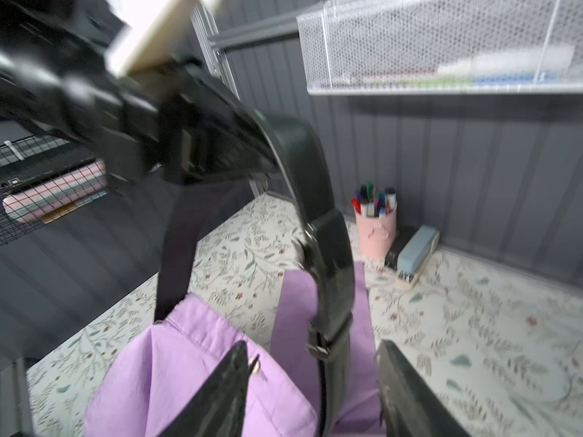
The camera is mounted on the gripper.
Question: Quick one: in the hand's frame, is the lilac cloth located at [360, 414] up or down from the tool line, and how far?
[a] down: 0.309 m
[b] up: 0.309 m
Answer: a

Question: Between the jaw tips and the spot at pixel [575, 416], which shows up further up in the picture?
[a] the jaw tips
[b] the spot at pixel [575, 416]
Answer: a

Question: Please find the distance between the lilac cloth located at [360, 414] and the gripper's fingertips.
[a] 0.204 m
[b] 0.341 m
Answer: b

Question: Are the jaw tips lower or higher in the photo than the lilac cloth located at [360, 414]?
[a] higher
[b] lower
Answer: a

